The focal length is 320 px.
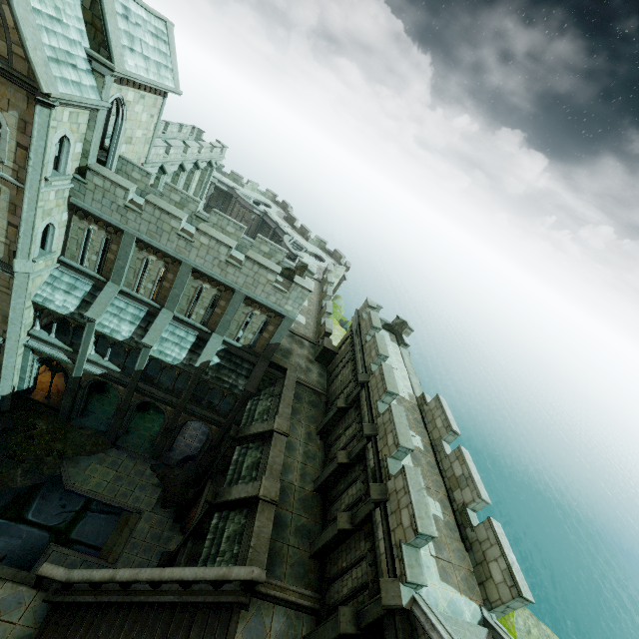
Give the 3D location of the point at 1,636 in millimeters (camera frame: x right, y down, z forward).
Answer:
(-10171, 10139, 10219)

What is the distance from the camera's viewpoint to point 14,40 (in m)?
11.1

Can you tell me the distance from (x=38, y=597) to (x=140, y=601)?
12.3ft

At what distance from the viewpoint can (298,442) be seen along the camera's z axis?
17.3 metres

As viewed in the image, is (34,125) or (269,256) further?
(269,256)

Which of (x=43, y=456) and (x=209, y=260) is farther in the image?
(x=43, y=456)

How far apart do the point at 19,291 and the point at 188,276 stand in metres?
7.89

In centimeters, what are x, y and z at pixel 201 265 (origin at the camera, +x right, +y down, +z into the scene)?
(-649, -299, 1753)

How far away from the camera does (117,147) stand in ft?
58.1

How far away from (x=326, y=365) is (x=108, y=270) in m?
15.5

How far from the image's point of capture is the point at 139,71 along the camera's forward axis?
15477 millimetres

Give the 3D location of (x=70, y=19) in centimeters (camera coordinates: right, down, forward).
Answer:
(-987, -1189, 1266)

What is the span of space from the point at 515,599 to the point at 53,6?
25354mm

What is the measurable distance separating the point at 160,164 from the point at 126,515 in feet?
77.1

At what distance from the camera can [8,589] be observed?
432 inches

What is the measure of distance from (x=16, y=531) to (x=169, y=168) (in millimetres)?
23941

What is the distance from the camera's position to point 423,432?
51.4 feet

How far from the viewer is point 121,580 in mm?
10727

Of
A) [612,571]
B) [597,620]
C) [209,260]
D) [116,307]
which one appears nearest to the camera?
[209,260]

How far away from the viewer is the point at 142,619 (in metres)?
10.6

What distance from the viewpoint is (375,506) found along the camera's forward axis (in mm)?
11180

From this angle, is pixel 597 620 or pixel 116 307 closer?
pixel 116 307

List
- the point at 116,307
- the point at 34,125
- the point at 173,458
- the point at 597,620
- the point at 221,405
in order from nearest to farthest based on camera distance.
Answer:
the point at 34,125
the point at 116,307
the point at 221,405
the point at 173,458
the point at 597,620
